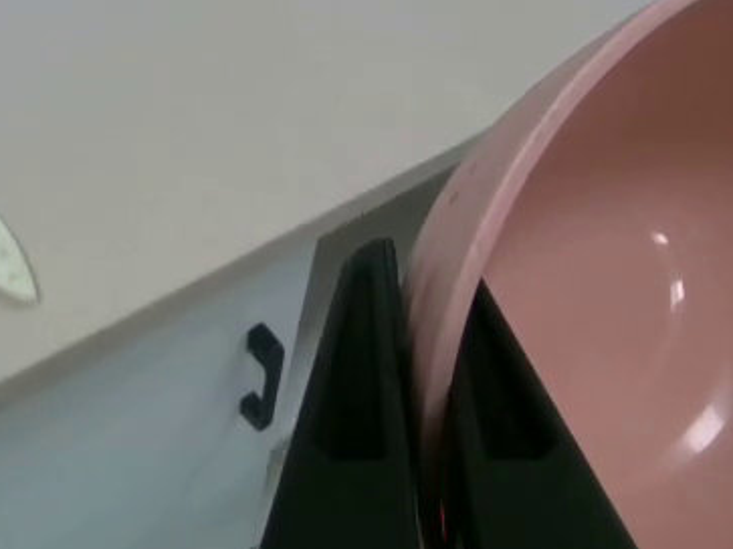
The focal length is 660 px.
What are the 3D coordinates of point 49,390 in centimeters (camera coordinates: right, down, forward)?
(-13.8, 5.1, 28.4)

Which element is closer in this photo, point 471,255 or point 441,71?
point 471,255

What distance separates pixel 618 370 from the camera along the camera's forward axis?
0.518 ft

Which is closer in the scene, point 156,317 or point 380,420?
point 380,420

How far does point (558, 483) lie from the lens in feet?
0.240

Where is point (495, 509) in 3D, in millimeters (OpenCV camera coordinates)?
(14, 26, 71)

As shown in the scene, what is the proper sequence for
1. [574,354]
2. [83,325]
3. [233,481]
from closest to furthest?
[574,354], [83,325], [233,481]

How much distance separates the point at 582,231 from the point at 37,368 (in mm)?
200

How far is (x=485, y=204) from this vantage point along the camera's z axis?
8.8 centimetres

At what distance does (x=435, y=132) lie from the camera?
0.394 metres

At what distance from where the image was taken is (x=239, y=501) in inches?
23.84

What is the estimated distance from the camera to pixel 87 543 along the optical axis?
42.2cm

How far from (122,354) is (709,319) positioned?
0.814 ft

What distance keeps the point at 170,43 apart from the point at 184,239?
17.3cm

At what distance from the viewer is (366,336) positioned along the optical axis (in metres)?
0.096

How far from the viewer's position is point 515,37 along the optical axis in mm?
505

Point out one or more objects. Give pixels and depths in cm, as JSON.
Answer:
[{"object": "bowl", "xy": [727, 317], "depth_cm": 15.9}]

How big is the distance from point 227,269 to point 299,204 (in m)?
0.055
